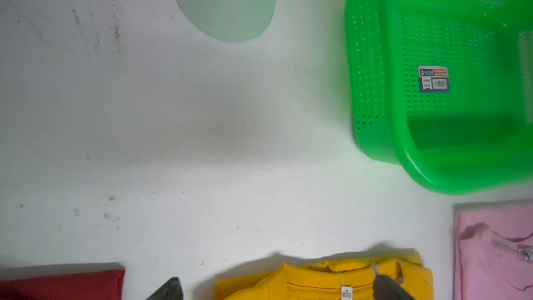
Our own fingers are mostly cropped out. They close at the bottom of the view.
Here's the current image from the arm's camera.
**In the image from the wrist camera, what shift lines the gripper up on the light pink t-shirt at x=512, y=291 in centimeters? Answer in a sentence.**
Shift it 34.8 centimetres right and 19.6 centimetres down.

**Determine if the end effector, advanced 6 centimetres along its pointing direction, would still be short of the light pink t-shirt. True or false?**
true

